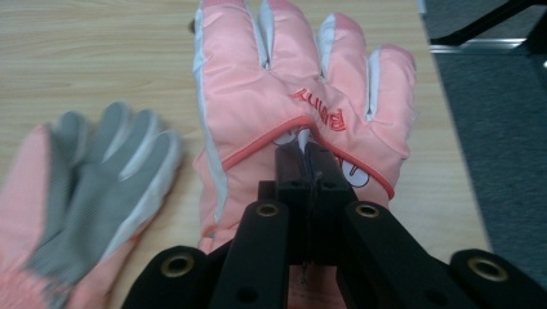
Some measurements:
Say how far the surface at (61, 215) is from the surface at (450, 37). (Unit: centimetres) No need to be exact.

approximately 136 cm

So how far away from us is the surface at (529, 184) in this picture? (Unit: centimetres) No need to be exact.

approximately 83 cm

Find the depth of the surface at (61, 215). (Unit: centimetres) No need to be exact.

approximately 19 cm

